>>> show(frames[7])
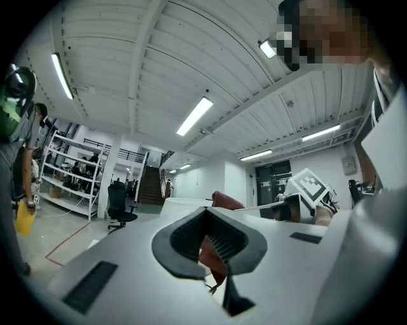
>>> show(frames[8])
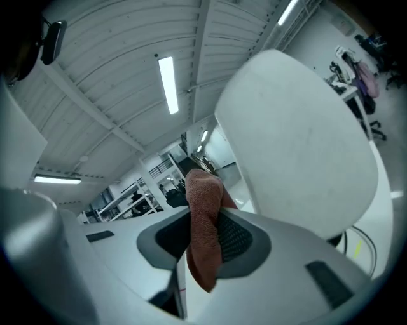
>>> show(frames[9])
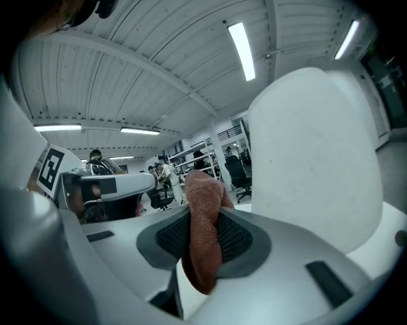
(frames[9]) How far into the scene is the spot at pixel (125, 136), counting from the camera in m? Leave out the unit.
2.89
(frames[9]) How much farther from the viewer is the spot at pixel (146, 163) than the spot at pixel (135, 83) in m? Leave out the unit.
3.54
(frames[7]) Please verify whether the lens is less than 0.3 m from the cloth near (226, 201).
Yes.
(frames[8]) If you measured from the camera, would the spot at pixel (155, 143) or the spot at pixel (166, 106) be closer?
spot at pixel (166, 106)
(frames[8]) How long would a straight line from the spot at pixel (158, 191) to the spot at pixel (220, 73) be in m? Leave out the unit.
4.01
